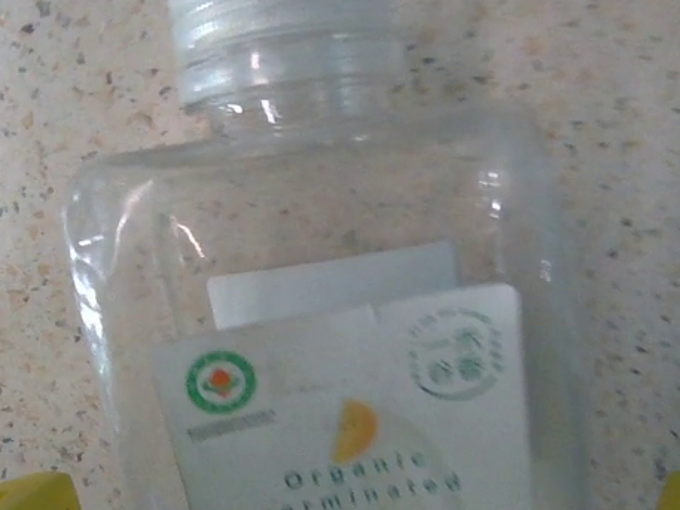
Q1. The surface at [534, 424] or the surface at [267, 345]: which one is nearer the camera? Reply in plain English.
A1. Of the surface at [267, 345] and the surface at [534, 424], the one nearer the lens is the surface at [267, 345].

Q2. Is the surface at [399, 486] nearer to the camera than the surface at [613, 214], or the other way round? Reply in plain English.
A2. The surface at [613, 214] and the surface at [399, 486] differ in depth, and the closer of them is the surface at [399, 486].

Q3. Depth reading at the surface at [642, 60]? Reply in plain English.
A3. In this image, the depth of the surface at [642, 60] is roughly 13.7 cm.

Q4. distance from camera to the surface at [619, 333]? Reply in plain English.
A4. The distance between the lens and the surface at [619, 333] is 15.2 cm.

